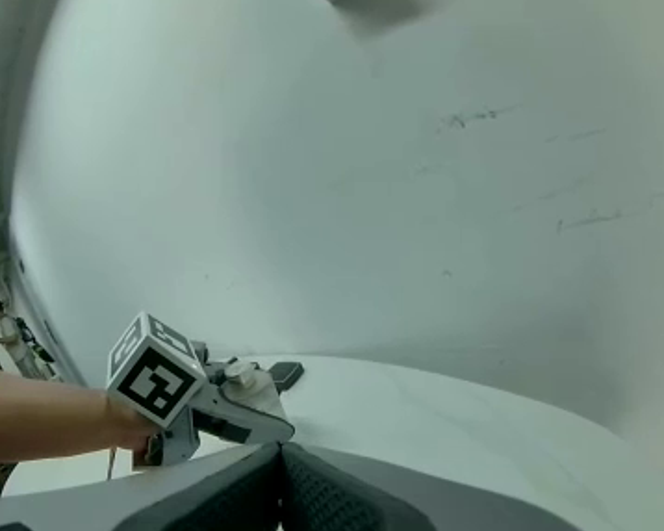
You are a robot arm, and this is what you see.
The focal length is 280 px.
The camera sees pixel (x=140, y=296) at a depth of 815 millimetres.
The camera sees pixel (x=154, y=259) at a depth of 703 millimetres.
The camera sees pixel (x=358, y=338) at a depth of 501 millimetres.
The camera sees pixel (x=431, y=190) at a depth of 379 millimetres.
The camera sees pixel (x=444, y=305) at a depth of 418 millimetres.
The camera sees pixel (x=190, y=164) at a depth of 539 millimetres.
